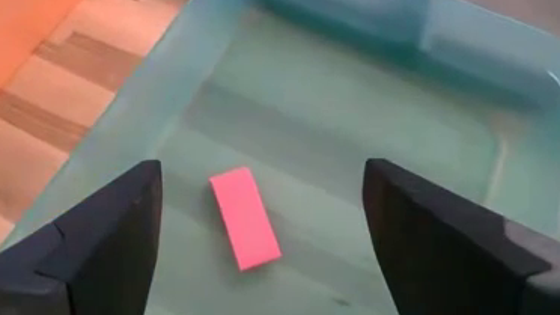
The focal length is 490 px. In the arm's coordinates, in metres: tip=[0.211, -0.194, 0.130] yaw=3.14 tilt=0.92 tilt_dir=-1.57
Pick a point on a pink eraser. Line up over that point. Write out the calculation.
Pink eraser: at (246, 219)
Where the gripper would land: (245, 297)
Offset right in the picture ≈ 0.001 m
Offset up in the picture ≈ 0.035 m
Picture right, in the arm's axes = (cos(yaw), sin(yaw)) = (cos(3.14), sin(3.14)) = (-1.000, 0.002)
Picture up, in the arm's axes = (-sin(yaw), cos(yaw)) = (-0.002, -1.000)
Move = offset right · picture right + offset up · picture up = 0.001 · (-1.000, 0.002) + 0.035 · (-0.002, -1.000) = (-0.001, -0.035) m
New position = tip + move = (0.211, -0.194) + (-0.001, -0.035) = (0.210, -0.229) m
Distance to move = √((-0.001)² + (-0.035)²) = 0.035 m
Lined up already (within 0.02 m)? 0.035 ≥ 0.02, so no
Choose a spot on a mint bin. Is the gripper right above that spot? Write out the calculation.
Mint bin: at (515, 82)
Where the gripper would land: (245, 297)
Offset right in the picture ≈ 0.147 m
Offset up in the picture ≈ 0.102 m
Picture right, in the arm's axes = (cos(yaw), sin(yaw)) = (cos(3.14), sin(3.14)) = (-1.000, 0.002)
Picture up, in the arm's axes = (-sin(yaw), cos(yaw)) = (-0.002, -1.000)
Move = offset right · picture right + offset up · picture up = 0.147 · (-1.000, 0.002) + 0.102 · (-0.002, -1.000) = (-0.147, -0.102) m
New position = tip + move = (0.211, -0.194) + (-0.147, -0.102) = (0.064, -0.296) m
Distance to move = √((-0.147)² + (-0.102)²) = 0.179 m
Lined up (within 0.02 m)? 0.179 ≥ 0.02, so no
